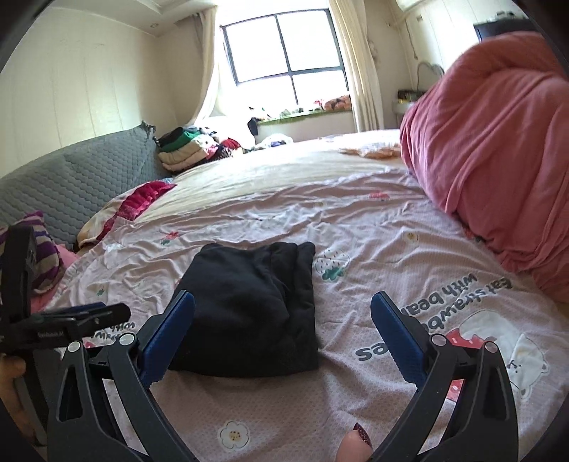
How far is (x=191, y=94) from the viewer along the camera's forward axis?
7.633 ft

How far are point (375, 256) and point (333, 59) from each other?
3.609 metres

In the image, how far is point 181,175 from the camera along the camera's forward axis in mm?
1635

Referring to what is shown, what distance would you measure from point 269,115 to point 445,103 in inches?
112.03

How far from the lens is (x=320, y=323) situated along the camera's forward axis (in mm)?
249

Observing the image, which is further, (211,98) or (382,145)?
(211,98)

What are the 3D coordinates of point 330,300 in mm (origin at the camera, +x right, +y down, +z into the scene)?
(64, 91, 280)

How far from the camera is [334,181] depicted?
0.659m

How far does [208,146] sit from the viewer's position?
1840mm

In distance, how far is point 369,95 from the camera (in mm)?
2223

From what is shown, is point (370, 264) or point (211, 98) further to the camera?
point (211, 98)

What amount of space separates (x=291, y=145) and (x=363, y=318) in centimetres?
151.7

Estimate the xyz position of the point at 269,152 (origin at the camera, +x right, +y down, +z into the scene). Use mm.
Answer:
(-91, -567, 1465)

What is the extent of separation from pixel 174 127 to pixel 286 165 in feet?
7.630

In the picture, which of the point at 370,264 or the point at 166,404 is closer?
the point at 166,404

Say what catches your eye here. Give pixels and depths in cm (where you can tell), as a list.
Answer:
- red-and-cream pillow (132,206): 93.3 cm
- grey quilted headboard (71,185)

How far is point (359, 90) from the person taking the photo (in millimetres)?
2205

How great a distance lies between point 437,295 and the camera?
230mm
